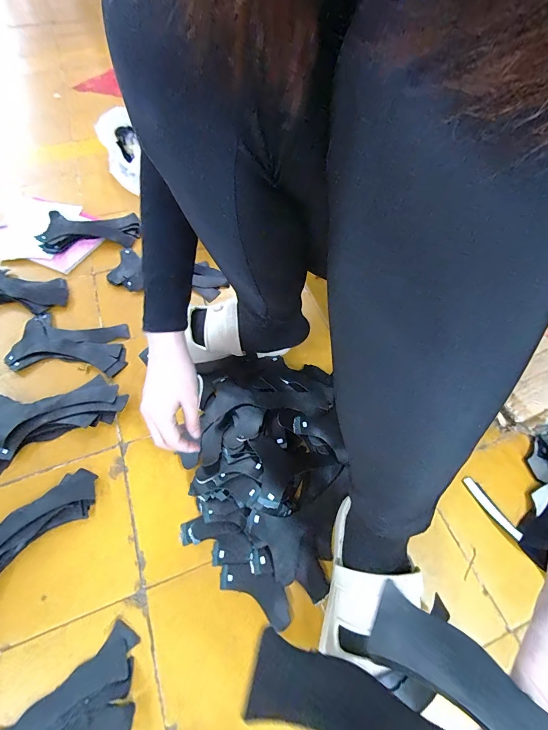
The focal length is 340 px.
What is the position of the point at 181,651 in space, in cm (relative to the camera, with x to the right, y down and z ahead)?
(-10.8, 33.1, 39.0)

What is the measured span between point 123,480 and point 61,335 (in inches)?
11.96

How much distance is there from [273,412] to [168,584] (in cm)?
25.7

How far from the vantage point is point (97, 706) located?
36.0 cm

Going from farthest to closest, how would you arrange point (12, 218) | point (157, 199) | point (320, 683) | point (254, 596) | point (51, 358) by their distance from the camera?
point (12, 218)
point (51, 358)
point (254, 596)
point (157, 199)
point (320, 683)

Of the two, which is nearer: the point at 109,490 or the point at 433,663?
the point at 433,663

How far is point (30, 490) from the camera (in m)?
0.472

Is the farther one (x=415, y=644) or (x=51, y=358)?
(x=51, y=358)

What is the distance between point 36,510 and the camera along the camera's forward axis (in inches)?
17.55

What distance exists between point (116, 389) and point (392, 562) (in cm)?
45.7

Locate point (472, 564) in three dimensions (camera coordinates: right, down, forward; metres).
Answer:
(0.259, 0.262, 0.450)

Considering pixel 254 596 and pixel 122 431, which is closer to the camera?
pixel 254 596

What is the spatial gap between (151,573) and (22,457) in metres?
0.262

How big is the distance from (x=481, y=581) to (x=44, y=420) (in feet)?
2.142

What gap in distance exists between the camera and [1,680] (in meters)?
0.370

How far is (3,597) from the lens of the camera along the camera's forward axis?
0.406m

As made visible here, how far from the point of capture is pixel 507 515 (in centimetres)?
48.4

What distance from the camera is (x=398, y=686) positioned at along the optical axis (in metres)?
0.329

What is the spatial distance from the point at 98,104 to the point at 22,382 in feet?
3.715

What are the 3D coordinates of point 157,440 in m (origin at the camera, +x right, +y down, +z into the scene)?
(-0.141, 0.091, 0.406)

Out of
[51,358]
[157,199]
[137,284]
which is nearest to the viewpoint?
[157,199]

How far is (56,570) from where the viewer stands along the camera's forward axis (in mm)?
426

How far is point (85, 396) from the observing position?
54.5cm
